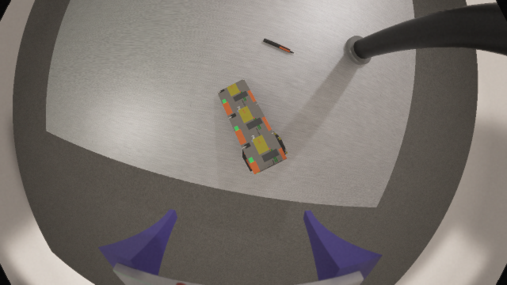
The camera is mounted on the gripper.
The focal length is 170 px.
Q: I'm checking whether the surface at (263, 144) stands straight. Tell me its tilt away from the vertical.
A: 60 deg
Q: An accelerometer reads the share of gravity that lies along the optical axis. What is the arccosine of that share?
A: 14 deg
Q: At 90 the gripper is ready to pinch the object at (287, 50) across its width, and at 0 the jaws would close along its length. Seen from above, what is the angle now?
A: 22 deg
